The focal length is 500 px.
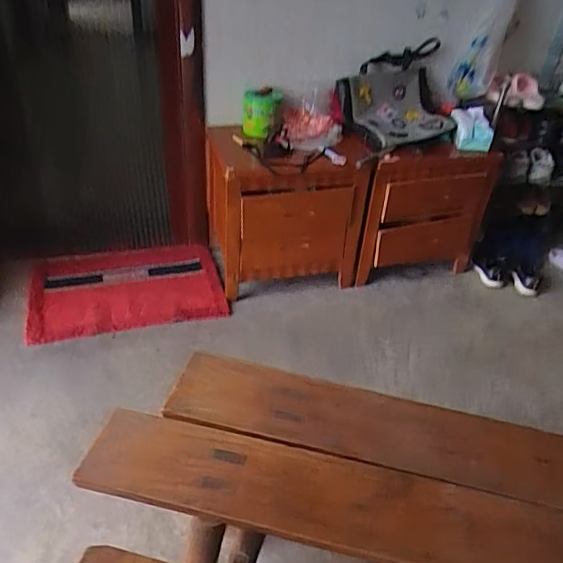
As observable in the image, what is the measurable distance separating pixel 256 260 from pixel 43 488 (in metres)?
0.96

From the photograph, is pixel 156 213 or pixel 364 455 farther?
pixel 156 213

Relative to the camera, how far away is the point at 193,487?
69.4 cm

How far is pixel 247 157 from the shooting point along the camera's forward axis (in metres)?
1.77

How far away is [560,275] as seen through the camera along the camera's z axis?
6.881 feet

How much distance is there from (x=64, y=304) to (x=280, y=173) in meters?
0.90

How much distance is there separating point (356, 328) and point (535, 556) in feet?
3.63

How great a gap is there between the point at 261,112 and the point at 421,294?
3.018ft

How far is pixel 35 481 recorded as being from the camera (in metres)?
1.22

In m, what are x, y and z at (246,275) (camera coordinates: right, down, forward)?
(-0.130, -0.022, 1.865)

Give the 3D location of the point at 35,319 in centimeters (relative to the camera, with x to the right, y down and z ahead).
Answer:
(-87.0, 13.5, 178.0)

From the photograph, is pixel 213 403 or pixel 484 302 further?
pixel 484 302

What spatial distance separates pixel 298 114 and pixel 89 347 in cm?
107.8

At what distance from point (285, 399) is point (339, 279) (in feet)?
3.80

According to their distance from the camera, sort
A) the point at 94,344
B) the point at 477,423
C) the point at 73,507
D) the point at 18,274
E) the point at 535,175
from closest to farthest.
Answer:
the point at 477,423
the point at 73,507
the point at 94,344
the point at 18,274
the point at 535,175

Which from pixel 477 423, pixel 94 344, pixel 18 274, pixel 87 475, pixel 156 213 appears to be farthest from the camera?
pixel 156 213

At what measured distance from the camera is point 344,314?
5.935 ft

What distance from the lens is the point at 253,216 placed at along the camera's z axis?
1676mm

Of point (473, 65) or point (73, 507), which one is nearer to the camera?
point (73, 507)

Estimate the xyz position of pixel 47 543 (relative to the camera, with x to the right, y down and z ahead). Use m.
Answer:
(-0.516, 0.576, 1.109)

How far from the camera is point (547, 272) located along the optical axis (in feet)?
6.96

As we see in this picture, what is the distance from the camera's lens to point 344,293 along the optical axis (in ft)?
6.49

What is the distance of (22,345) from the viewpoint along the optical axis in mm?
1595
